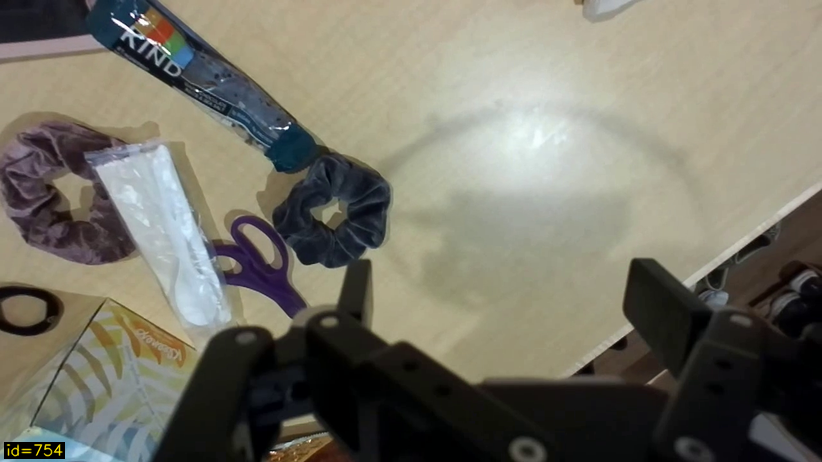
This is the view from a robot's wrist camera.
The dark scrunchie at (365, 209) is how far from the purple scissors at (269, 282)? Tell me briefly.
Just about 0.112 m.
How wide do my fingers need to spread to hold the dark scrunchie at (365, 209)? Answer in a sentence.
That'd be about 0.090 m.
